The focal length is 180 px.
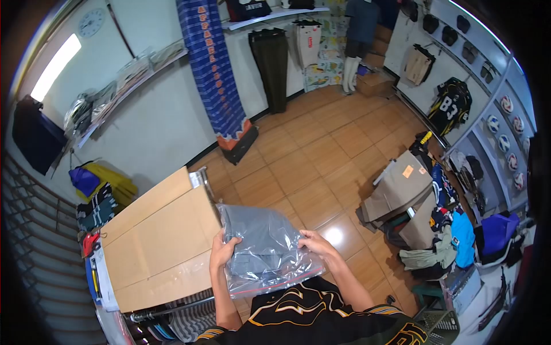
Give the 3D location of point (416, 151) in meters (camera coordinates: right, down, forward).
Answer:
(1.246, -0.216, 1.135)

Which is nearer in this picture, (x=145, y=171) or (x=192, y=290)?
(x=192, y=290)

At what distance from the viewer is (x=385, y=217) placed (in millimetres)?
1199

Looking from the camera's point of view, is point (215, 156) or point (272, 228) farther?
point (215, 156)

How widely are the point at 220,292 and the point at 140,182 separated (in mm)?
2060

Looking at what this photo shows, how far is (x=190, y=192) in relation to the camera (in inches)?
25.95

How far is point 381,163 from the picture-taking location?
1618mm

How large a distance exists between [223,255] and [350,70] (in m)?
2.438

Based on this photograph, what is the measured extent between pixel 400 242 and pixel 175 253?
163.2 cm

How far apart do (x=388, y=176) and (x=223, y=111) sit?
1.503m

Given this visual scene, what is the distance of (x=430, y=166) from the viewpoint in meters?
1.002

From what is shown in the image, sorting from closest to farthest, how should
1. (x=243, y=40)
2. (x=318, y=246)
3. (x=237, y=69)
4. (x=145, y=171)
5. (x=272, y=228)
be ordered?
(x=318, y=246) → (x=272, y=228) → (x=243, y=40) → (x=237, y=69) → (x=145, y=171)

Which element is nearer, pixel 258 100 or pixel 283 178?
pixel 283 178

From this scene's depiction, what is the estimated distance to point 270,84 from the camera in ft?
5.242

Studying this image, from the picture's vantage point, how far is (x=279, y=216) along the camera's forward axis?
0.656 meters

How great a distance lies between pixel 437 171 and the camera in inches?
37.98

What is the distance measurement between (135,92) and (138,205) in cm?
107.9

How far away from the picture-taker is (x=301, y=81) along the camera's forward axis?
201.6 cm

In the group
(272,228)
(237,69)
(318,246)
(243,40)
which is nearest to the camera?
(318,246)

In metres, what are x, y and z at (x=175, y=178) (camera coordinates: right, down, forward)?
(-0.424, 0.005, 0.695)

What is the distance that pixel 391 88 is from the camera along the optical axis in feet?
6.354

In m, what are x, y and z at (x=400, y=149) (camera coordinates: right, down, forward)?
(1.540, -0.331, 1.683)

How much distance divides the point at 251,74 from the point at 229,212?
1.638 meters
